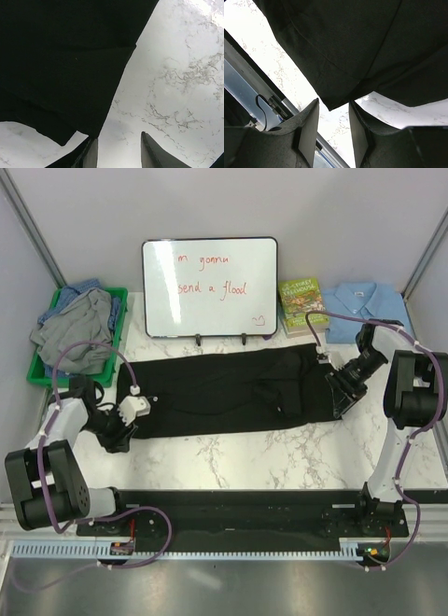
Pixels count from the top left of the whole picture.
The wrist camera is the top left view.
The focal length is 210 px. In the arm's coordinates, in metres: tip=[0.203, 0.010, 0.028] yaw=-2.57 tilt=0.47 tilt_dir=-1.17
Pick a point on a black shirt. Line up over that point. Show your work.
Black shirt: at (45, 49)
Spot straight below the gripper: (116, 123)
Offset right in the image ≈ -0.047 m
Offset up in the image ≈ 0.061 m
Image right, in the arm's axes = (cos(yaw), sin(yaw)) = (cos(-2.57), sin(-2.57)) = (-0.841, -0.541)
Image up, in the arm's axes = (-sin(yaw), cos(yaw)) = (0.541, -0.841)
Move = offset right * image right + offset up * image up = -0.047 * (-0.841, -0.541) + 0.061 * (0.541, -0.841) = (0.073, -0.026) m
Goal = tip + move = (0.203, 0.010) + (0.073, -0.026) = (0.276, -0.016) m
Distance to move = sqrt(0.073^2 + (-0.026)^2) = 0.077 m
Lined up before the move (within 0.02 m)? 0.077 >= 0.02, so no
